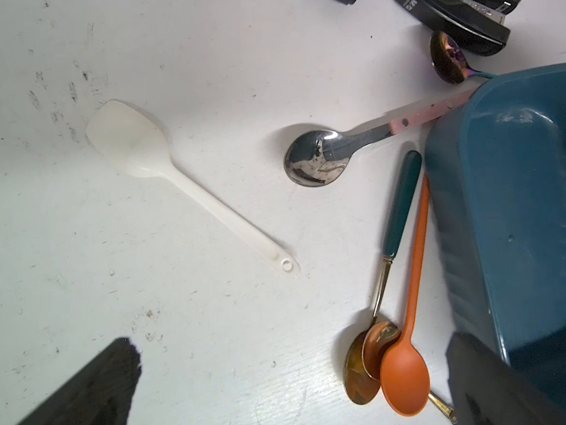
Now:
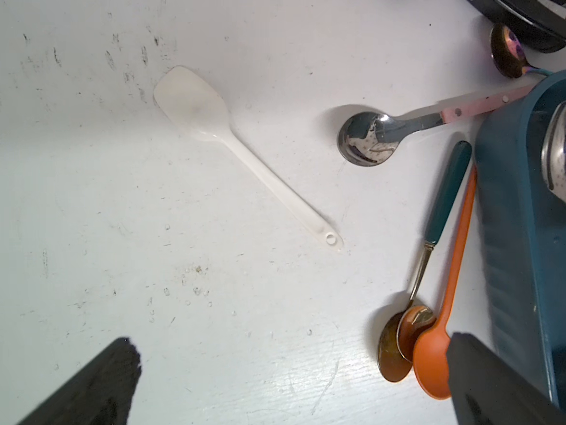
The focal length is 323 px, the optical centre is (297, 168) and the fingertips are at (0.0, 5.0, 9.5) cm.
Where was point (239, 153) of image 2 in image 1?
[184, 186]
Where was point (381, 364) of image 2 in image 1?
[348, 387]
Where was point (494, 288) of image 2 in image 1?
[454, 294]
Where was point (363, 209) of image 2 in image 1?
[319, 229]
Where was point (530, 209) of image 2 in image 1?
[477, 215]
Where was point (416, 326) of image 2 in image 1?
[381, 342]
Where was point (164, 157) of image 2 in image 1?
[103, 198]
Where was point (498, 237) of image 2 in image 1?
[453, 244]
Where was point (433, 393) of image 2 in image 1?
[402, 410]
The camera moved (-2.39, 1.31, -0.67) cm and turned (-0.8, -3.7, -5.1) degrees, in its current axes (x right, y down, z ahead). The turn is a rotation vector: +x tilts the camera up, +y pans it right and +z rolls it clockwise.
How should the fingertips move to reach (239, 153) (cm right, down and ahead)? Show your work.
Match in image 1: (184, 186)
Lens distortion: small
Corrected for the turn = (184, 186) rotated by (0.8, 3.7, 5.1) degrees = (206, 172)
Disparity in x = 206 - 239 = -33 px
Pixels from centre = 206 - 297 = -91 px
Depth = (focal length * move right - pixels from centre * move ahead) / disparity = (323 * (-2.39) - (-91) * (-0.67)) / (-33) = (-771.97 - 60.97) / (-33) = -832.94 / (-33) = 25.2 cm
Right of the camera = (x - centre x) * depth / focal length = (239 - 297) * 25.2 / 323 = -4.5 cm
Down from the camera = (y - centre y) * depth / focal length = (153 - 168) * 25.2 / 323 = -1.2 cm
From the fingertips = (right, down, depth) - fingertips = (-4.5, -1.2, 25.2) - (0.0, 5.0, 9.5) = (-4.5, -6.2, 15.7) cm
Between the fingers? no
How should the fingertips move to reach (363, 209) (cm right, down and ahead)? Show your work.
Match in image 1: (319, 229)
Lens distortion: small
Corrected for the turn = (319, 229) rotated by (0.8, 3.7, 5.1) degrees = (335, 227)
Disparity in x = 335 - 363 = -28 px
Pixels from centre = 335 - 297 = 38 px
Depth = (focal length * move right - pixels from centre * move ahead) / disparity = (323 * (-2.39) - 38 * (-0.67)) / (-28) = (-771.97 - (-25.46)) / (-28) = -746.51 / (-28) = 26.7 cm
Right of the camera: about 5.5 cm
Down from the camera: about 3.1 cm
From the fingertips = (right, down, depth) - fingertips = (5.5, 3.1, 26.7) - (0.0, 5.0, 9.5) = (5.5, -1.9, 17.2) cm
Between the fingers? no
